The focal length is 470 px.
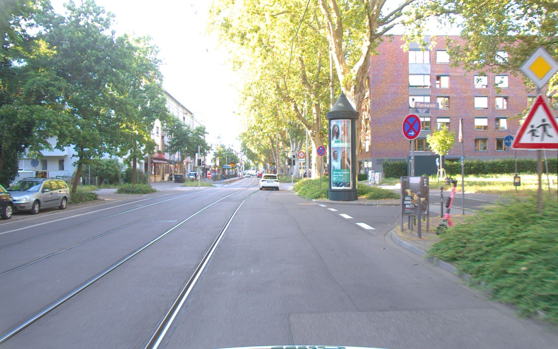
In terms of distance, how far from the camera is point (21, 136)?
30586mm

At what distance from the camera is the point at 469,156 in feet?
49.1

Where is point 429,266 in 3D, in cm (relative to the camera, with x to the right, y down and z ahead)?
(233, 144, 748)

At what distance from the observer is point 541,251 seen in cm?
557

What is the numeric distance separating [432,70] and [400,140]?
1116 cm

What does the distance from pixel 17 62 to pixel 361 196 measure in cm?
2132

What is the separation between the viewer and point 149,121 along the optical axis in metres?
39.7

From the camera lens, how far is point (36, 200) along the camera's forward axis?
20819 millimetres

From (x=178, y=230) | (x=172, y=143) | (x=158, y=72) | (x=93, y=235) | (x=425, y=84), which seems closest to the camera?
(x=93, y=235)

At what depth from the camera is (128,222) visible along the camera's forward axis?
48.1 ft

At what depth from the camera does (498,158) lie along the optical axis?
70720 millimetres

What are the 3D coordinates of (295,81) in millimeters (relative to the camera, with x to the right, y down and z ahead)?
(1122, -8358, 45500)

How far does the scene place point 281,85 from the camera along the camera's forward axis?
44.7 m

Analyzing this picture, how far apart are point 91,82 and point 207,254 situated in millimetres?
26206

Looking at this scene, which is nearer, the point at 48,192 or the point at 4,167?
the point at 48,192

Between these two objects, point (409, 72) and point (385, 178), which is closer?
point (385, 178)

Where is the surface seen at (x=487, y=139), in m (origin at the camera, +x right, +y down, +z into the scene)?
(30.76, -4.58, 70.63)

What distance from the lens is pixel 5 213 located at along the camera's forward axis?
1797 cm

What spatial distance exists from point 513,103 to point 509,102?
2.09 ft

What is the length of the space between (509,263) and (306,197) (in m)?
22.8

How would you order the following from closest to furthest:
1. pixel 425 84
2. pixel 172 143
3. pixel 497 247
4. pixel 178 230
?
1. pixel 497 247
2. pixel 178 230
3. pixel 425 84
4. pixel 172 143

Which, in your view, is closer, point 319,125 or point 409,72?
point 319,125

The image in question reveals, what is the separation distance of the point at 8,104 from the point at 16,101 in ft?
7.22
